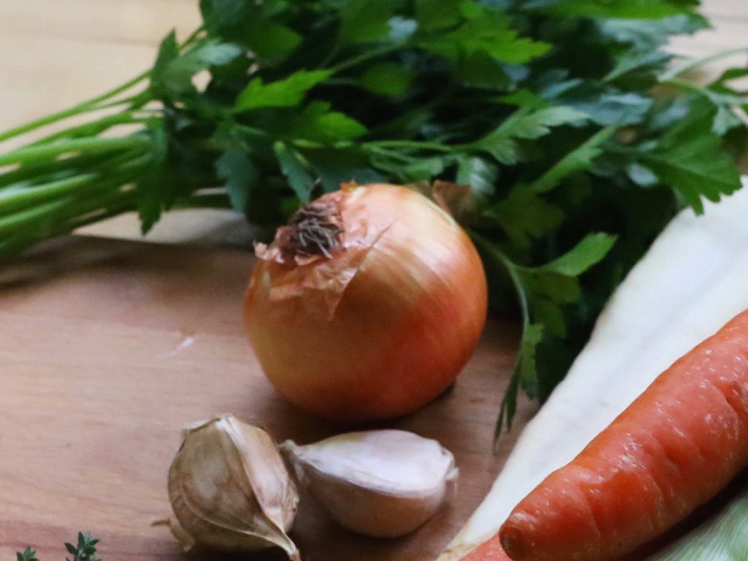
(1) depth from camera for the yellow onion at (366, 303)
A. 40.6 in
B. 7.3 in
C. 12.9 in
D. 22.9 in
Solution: D.
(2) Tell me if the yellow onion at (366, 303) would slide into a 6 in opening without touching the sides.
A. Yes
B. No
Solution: A.
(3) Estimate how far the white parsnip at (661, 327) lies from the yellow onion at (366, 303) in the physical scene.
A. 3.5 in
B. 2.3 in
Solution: A.
